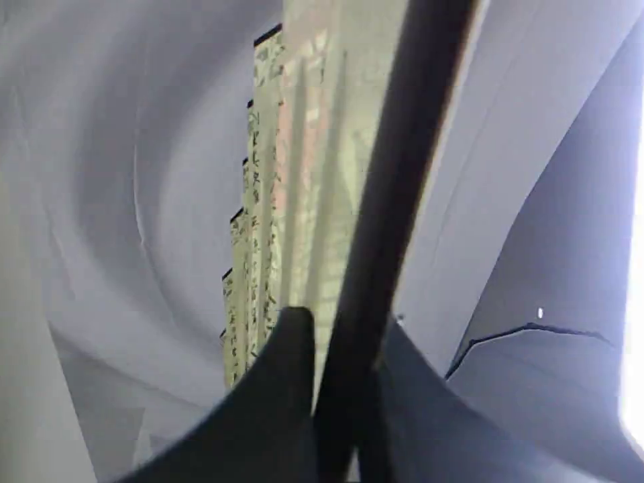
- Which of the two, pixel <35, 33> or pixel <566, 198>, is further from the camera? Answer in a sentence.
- For pixel <35, 33> versus pixel <566, 198>, the deeper object is pixel <566, 198>.
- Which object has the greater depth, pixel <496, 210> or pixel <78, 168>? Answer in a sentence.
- Comparing how far pixel <496, 210> and pixel <78, 168> are from the camera, the farther is pixel <496, 210>.
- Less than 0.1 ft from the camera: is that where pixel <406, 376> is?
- no
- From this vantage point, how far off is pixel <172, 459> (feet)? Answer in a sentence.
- The camera sees pixel <172, 459> at a depth of 0.2 ft.
